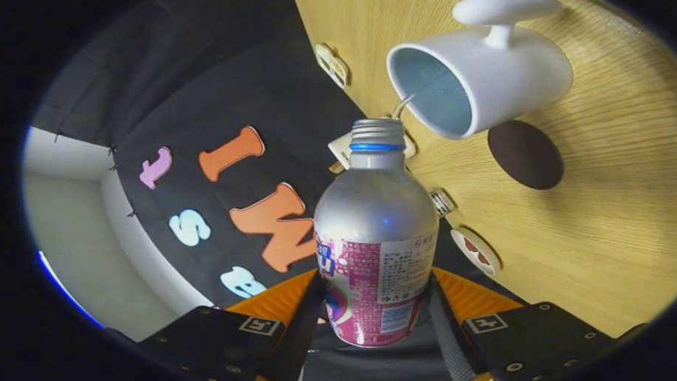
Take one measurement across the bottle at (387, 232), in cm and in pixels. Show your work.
Real size ≈ 5.8 cm
Endpoints: (315, 232), (437, 232)
Apparent size = 437 - 315 = 122 px
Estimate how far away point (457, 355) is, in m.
0.07
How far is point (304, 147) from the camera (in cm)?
87.6
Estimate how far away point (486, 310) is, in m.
0.09
